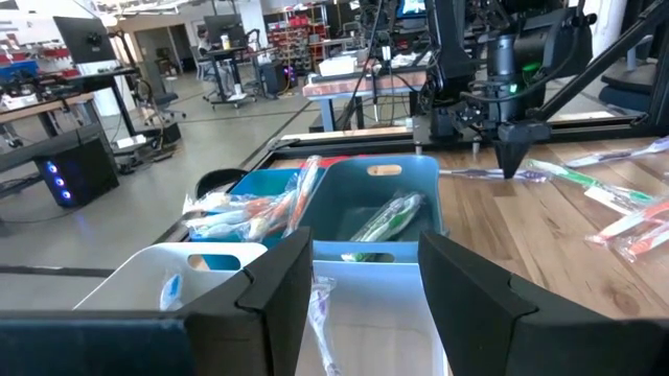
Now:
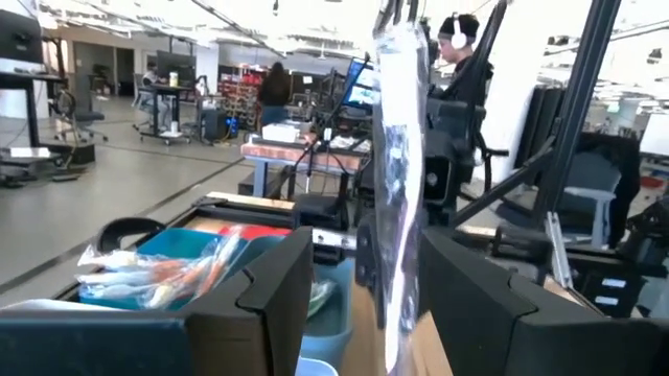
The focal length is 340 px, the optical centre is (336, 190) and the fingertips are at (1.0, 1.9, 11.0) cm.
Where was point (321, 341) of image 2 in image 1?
[416, 243]
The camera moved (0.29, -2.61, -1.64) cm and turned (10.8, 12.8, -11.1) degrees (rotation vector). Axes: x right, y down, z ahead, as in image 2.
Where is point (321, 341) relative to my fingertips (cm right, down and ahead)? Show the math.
Same point in image 1: (416, 243)
Lens distortion: small
Corrected for the turn = (416, 243) rotated by (-10.8, -12.8, 11.1) degrees = (323, 317)
Disparity in y = 317 - 341 = -24 px
Pixels from centre = 317 - 190 = 127 px
Depth = (focal length * move down - pixels from centre * move ahead) / disparity = (340 * (-2.61) - 127 * (-1.64)) / (-24) = (-887.4 - (-208.28)) / (-24) = -679.12 / (-24) = 28.3 cm
Right of the camera = (x - centre x) * depth / focal length = (321 - 336) * 28.3 / 340 = -1.2 cm
Down from the camera = (y - centre y) * depth / focal length = (341 - 190) * 28.3 / 340 = 12.6 cm
From the fingertips = (right, down, depth) - fingertips = (-1.2, 12.6, 28.3) - (1.0, 1.9, 11.0) = (-2.2, 10.7, 17.3) cm
Between the fingers? no
